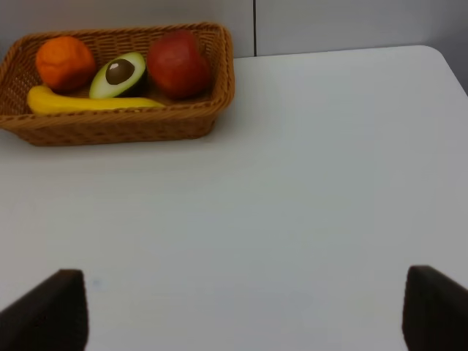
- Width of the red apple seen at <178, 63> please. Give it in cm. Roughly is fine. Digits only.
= 7
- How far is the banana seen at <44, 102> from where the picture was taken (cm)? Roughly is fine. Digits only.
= 54
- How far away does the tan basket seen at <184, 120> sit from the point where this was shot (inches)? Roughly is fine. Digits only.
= 19
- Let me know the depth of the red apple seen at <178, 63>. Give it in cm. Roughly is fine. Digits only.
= 53
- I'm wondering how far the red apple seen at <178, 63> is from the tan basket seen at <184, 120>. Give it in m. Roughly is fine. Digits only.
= 0.08
